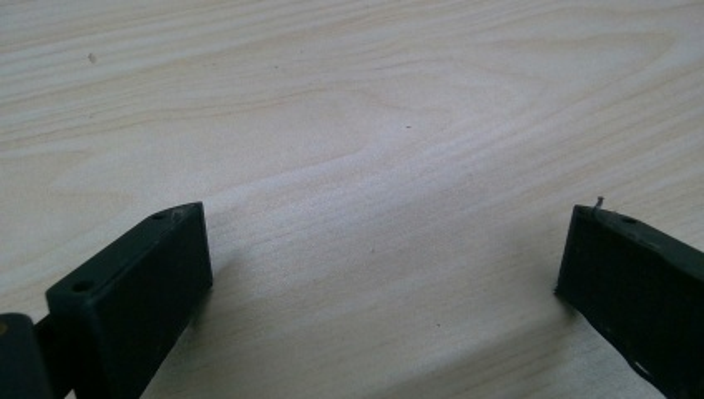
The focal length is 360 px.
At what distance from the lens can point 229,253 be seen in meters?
0.103

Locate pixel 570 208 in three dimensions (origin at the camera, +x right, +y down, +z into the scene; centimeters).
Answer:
(6.6, 0.3, 10.8)

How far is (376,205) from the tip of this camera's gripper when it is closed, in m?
0.008

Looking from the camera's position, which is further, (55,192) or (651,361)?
(55,192)

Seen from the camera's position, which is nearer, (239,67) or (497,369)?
(497,369)

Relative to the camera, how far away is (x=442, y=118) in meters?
0.123

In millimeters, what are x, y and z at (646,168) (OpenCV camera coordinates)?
(94, -10, 113)

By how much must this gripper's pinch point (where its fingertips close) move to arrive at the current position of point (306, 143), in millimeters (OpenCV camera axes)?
(-25, -26, 5)

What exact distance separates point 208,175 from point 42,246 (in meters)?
0.051

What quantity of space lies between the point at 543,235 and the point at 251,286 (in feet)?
0.278

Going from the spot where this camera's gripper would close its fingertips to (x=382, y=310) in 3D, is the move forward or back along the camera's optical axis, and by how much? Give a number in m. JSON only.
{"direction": "back", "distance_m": 0.018}

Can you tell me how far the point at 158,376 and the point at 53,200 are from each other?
6.6 centimetres

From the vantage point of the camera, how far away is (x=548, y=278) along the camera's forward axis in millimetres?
99

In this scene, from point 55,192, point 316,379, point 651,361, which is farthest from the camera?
point 55,192

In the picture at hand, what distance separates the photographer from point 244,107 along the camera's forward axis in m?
0.126

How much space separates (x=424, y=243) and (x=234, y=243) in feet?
0.179

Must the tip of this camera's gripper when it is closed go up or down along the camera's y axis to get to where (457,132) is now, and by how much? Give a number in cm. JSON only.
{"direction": "up", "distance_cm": 3.0}

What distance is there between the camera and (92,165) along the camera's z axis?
117 mm

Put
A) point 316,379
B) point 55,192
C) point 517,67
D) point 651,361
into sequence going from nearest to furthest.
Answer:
1. point 651,361
2. point 316,379
3. point 55,192
4. point 517,67

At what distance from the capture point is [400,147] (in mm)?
118

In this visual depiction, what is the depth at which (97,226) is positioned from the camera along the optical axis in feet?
0.351

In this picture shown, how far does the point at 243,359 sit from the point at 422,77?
10.8 cm

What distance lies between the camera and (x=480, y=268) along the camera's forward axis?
100mm

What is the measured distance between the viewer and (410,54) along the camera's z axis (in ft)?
0.448

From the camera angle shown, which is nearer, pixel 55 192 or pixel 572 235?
pixel 572 235

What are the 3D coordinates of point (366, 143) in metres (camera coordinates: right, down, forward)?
(0.005, -0.018, 0.119)
